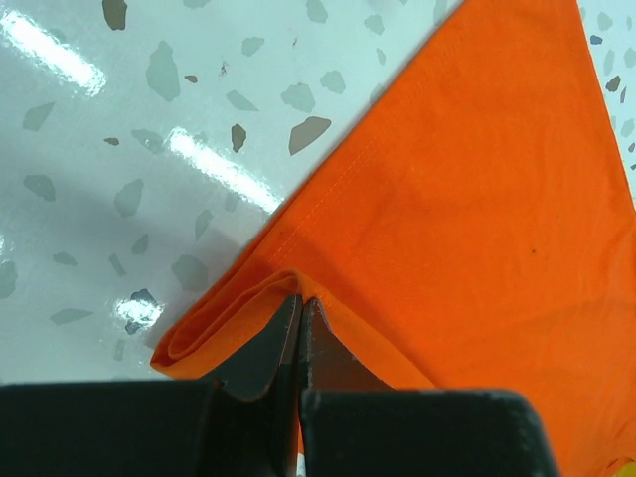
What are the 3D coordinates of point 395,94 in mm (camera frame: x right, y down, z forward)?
(39, -81, 214)

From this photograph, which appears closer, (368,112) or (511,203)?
(368,112)

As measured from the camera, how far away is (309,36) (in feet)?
0.605

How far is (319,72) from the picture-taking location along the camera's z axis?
191 millimetres

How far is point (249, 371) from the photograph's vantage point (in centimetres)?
8.0

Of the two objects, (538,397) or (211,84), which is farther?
(538,397)

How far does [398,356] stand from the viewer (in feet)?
0.841

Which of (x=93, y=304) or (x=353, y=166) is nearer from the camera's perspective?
(x=93, y=304)

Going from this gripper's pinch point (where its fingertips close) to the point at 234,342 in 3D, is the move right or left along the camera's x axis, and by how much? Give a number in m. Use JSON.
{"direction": "left", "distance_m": 0.035}

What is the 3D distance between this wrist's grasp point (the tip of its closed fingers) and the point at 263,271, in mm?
57

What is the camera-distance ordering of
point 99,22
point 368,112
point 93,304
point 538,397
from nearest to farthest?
point 99,22, point 93,304, point 368,112, point 538,397

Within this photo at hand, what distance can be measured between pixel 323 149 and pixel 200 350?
11.8cm

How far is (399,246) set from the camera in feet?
0.791

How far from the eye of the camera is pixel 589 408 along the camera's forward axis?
1.416 ft

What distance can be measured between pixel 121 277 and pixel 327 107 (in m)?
0.127

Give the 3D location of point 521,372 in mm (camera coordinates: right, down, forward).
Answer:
(176, 117, 343)

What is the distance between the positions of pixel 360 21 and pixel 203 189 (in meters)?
0.116

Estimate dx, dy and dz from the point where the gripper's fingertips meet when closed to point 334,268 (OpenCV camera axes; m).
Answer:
(0.014, -0.009, 0.073)

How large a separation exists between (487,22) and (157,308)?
248 mm

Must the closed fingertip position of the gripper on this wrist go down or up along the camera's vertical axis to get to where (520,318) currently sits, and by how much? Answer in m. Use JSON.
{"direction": "down", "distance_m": 0.040}

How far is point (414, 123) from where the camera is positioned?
0.738 ft

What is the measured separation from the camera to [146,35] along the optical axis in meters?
0.153

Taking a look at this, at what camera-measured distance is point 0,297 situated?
5.91 inches

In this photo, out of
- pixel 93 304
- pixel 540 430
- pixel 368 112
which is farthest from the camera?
pixel 368 112

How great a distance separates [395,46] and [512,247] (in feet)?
0.582

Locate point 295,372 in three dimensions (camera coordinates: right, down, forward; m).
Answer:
(-0.006, 0.029, 0.086)

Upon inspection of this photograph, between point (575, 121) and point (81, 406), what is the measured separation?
36.0cm
